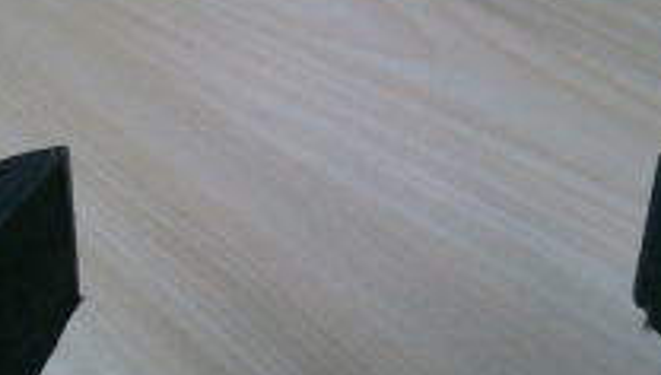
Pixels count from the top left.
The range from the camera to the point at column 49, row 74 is 21.0 cm.
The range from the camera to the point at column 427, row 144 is 18.6 cm.
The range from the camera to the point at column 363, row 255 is 17.2 cm.
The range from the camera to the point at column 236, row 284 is 17.1 cm.
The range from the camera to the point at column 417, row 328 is 16.2 cm.
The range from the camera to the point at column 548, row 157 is 18.1 cm.
